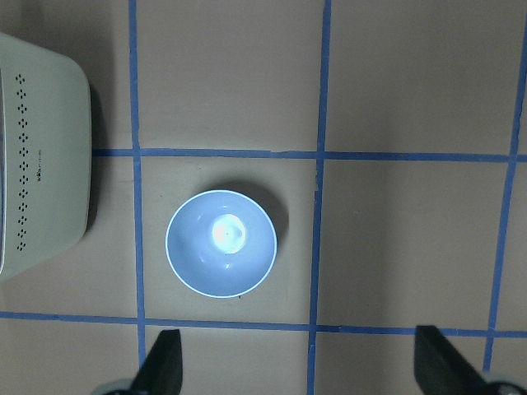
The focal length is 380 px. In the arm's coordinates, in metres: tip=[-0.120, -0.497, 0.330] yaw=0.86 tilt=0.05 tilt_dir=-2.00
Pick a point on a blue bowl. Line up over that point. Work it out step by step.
Blue bowl: pixel (220, 243)
Spot straight below the gripper: (288, 211)
Offset right in the image ~ -0.088 m
Offset up in the image ~ -0.039 m
Image right, in the arm's axes = (cos(yaw), sin(yaw)) = (cos(0.86), sin(0.86)) = (0.652, 0.758)
Image up, in the arm's axes = (-sin(yaw), cos(yaw)) = (-0.758, 0.652)
Move = offset right * image right + offset up * image up = -0.088 * (0.652, 0.758) + (-0.039) * (-0.758, 0.652) = (-0.028, -0.092) m
Goal = tip + move = (-0.120, -0.497) + (-0.028, -0.092) = (-0.148, -0.589) m
Length of the move = sqrt((-0.028)**2 + (-0.092)**2) = 0.096 m
Lined up before the move (within 0.02 m)? 0.096 >= 0.02, so no
